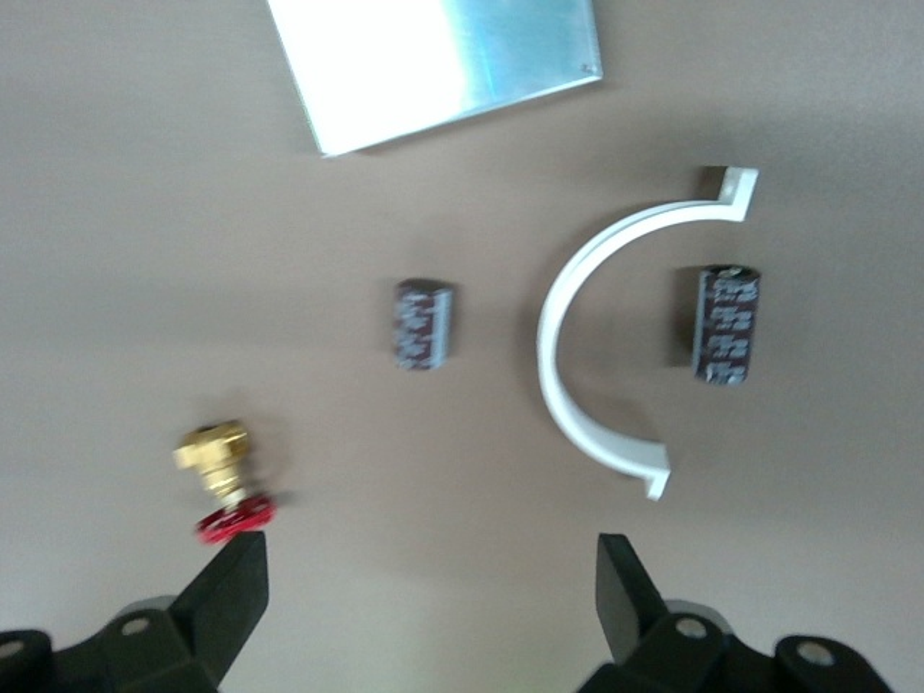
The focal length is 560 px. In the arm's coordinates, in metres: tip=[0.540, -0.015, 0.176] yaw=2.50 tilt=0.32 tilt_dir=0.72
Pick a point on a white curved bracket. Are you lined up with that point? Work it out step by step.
White curved bracket: at (630, 455)
Going straight down, the gripper lands at: (469, 334)
Gap right in the picture ≈ 0.099 m
Gap up in the picture ≈ -0.072 m
Picture right, in the arm's axes = (cos(yaw), sin(yaw)) = (cos(2.50), sin(2.50)) = (-0.801, 0.598)
Picture up, in the arm's axes = (-sin(yaw), cos(yaw)) = (-0.598, -0.801)
Move = gap right × picture right + gap up × picture up = 0.099 × (-0.801, 0.598) + (-0.072) × (-0.598, -0.801) = (-0.036, 0.117) m
Goal = tip + move = (0.540, -0.015) + (-0.036, 0.117) = (0.504, 0.102) m
Length of the move = √((-0.036)² + 0.117²) = 0.122 m
Lined up (within 0.02 m)? 0.122 ≥ 0.02, so no
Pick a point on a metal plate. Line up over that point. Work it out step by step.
Metal plate: at (386, 71)
Going straight down, the gripper lands at: (469, 334)
Gap right in the picture ≈ -0.032 m
Gap up in the picture ≈ 0.142 m
Picture right, in the arm's axes = (cos(yaw), sin(yaw)) = (cos(2.50), sin(2.50)) = (-0.801, 0.598)
Picture up, in the arm's axes = (-sin(yaw), cos(yaw)) = (-0.598, -0.801)
Move = gap right × picture right + gap up × picture up = -0.032 × (-0.801, 0.598) + 0.142 × (-0.598, -0.801) = (-0.059, -0.133) m
Goal = tip + move = (0.540, -0.015) + (-0.059, -0.133) = (0.481, -0.148) m
Length of the move = √((-0.059)² + (-0.133)²) = 0.145 m
Lined up to begin with (within 0.02 m)? 0.145 ≥ 0.02, so no
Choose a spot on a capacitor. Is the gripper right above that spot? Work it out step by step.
Capacitor: at (729, 288)
Going straight down, the gripper lands at: (469, 334)
Gap right in the picture ≈ 0.138 m
Gap up in the picture ≈ 0.038 m
Picture right, in the arm's axes = (cos(yaw), sin(yaw)) = (cos(2.50), sin(2.50)) = (-0.801, 0.598)
Picture up, in the arm's axes = (-sin(yaw), cos(yaw)) = (-0.598, -0.801)
Move = gap right × picture right + gap up × picture up = 0.138 × (-0.801, 0.598) + 0.038 × (-0.598, -0.801) = (-0.133, 0.052) m
Goal = tip + move = (0.540, -0.015) + (-0.133, 0.052) = (0.407, 0.037) m
Length of the move = √((-0.133)² + 0.052²) = 0.143 m
Lined up (within 0.02 m)? 0.143 ≥ 0.02, so no
